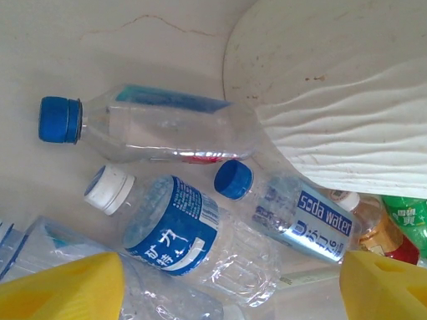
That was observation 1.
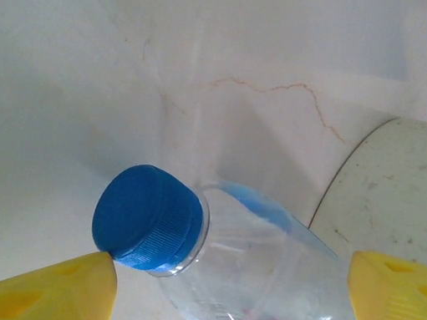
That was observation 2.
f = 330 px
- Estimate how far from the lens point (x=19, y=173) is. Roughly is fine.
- Depth: 10cm.
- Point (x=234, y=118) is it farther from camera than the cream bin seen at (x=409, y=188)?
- No.
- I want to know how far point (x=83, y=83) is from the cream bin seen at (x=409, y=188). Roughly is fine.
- It comes to 19cm.
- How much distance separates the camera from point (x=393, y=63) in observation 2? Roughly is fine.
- Estimated at 23cm.
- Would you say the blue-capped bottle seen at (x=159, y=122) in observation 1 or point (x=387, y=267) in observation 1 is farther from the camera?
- My answer is the blue-capped bottle seen at (x=159, y=122) in observation 1.
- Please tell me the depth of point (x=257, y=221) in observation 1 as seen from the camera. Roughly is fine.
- 30cm, roughly.
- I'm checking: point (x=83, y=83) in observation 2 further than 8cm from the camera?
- Yes.
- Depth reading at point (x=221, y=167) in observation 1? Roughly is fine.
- Maybe 30cm.
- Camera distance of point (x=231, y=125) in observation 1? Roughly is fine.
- The depth is 27cm.
